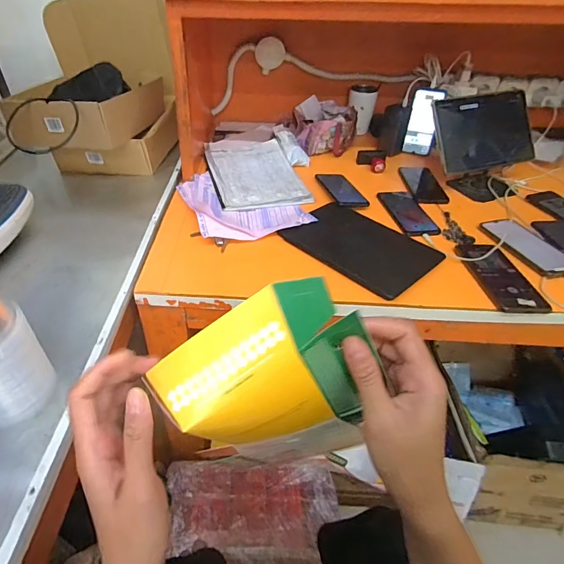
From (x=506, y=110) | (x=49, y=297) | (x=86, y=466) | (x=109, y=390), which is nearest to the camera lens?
(x=86, y=466)

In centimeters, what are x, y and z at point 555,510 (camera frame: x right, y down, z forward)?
(60.3, 50.2, 97.1)

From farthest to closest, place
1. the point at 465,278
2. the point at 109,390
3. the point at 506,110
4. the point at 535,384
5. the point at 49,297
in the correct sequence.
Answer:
the point at 535,384
the point at 506,110
the point at 465,278
the point at 49,297
the point at 109,390

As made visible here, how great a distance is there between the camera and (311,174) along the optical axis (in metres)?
0.956

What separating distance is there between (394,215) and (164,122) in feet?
1.988

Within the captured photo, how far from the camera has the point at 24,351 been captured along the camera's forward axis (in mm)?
415

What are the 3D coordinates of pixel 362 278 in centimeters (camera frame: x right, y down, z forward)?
(13.0, -1.1, 65.6)

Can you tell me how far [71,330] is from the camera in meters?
0.561

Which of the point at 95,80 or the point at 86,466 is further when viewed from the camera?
the point at 95,80

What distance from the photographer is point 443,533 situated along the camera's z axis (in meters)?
0.265

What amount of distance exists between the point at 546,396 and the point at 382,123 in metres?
0.802

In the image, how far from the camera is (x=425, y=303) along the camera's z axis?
2.113ft

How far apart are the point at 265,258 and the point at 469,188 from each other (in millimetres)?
586

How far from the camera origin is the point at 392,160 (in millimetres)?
1093

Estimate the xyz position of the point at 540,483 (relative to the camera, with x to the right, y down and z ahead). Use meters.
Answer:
(0.541, 0.421, 0.914)

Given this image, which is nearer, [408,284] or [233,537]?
[408,284]

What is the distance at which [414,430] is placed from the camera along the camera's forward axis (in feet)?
0.834

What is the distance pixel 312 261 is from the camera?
26.68 inches

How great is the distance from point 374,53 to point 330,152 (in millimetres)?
406

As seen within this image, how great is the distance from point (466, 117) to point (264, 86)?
0.563 metres

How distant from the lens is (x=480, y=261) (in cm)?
70.4

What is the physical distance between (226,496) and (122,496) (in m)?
0.709

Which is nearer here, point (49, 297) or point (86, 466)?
point (86, 466)
